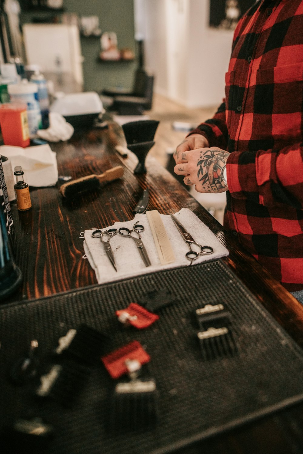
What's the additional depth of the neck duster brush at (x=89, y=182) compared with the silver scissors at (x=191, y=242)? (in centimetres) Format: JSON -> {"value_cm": 21.4}
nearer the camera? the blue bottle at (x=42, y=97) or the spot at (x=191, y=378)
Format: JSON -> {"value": "spot at (x=191, y=378)"}
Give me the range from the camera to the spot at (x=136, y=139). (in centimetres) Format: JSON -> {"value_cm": 108.5}
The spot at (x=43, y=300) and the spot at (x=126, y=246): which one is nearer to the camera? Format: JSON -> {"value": "spot at (x=43, y=300)"}
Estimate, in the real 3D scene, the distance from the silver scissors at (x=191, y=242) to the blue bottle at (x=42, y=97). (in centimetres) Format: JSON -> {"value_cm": 98.1}
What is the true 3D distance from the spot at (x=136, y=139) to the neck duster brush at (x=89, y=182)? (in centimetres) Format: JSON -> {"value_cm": 18.0}
